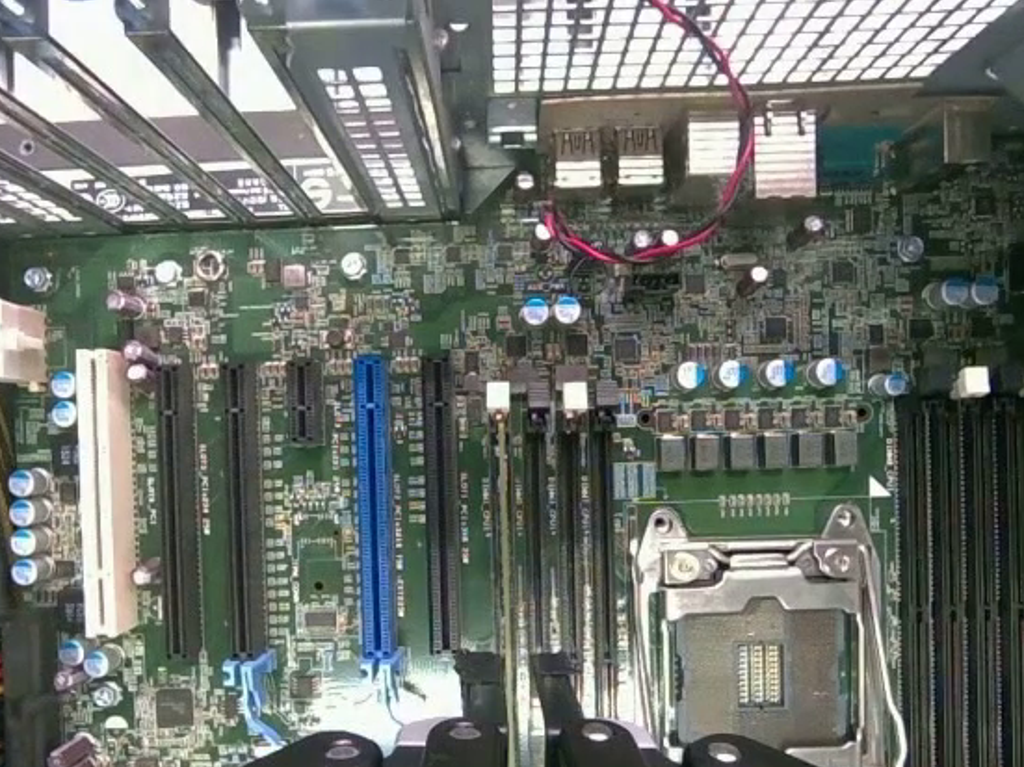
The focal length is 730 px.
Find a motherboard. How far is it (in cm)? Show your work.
Location: (350, 457)
Edges: (25, 579), (902, 491)
Apparent span = √((902 − 25)² + (579 − 491)²) = 881 px
Actual span ≈ 27.1 cm
Distance = focal length × actual span / apparent span = 730 × 27.1 / 881 = 22.5 cm
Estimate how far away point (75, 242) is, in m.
0.230
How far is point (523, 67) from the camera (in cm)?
17.5
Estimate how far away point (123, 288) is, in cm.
23.0
